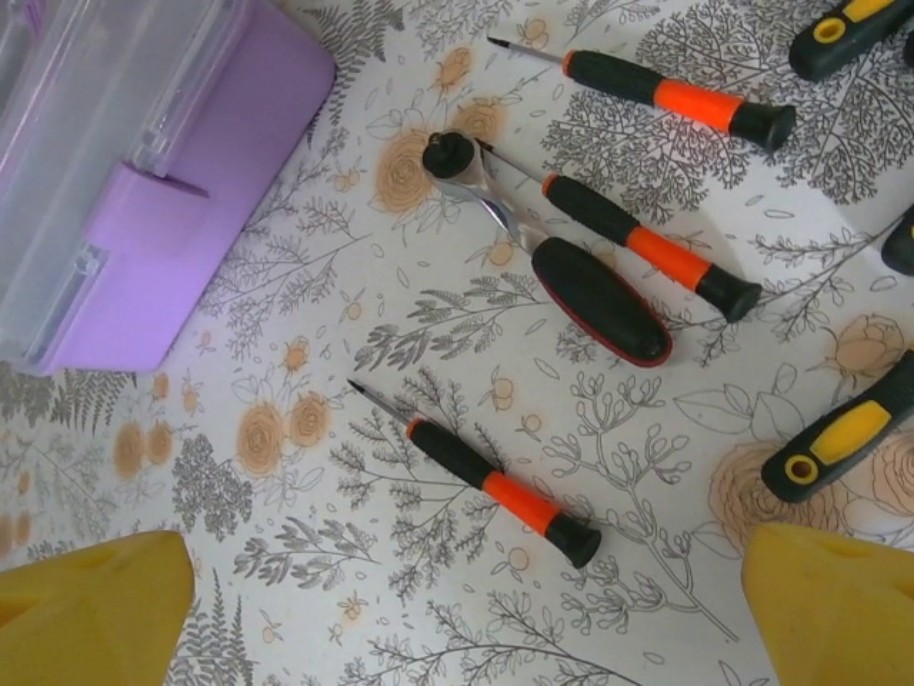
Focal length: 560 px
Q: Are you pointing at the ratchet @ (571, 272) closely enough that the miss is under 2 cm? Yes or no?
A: No.
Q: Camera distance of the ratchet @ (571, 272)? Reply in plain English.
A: The ratchet @ (571, 272) lies at roughly 21 cm from the camera.
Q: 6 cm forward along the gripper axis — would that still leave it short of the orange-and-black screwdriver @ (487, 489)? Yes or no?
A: Yes.
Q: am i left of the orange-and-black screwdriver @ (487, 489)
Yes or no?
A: Yes.
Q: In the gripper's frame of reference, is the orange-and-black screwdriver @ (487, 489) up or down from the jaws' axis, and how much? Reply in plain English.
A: In the end effector's frame, the vertical correction needed to align with the orange-and-black screwdriver @ (487, 489) is 8 cm down.
